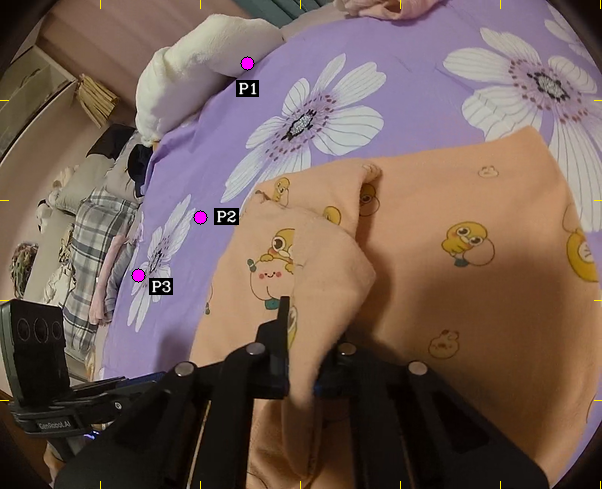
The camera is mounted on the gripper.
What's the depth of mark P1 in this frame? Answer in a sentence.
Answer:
Looking through the camera, mark P1 is about 33.3cm away.
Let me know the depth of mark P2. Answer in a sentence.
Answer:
From where the picture was taken, mark P2 is about 30.2cm away.
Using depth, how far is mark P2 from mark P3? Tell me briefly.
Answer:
Straight-line distance, mark P2 to mark P3: 26.0cm.
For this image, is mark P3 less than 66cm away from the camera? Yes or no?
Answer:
yes
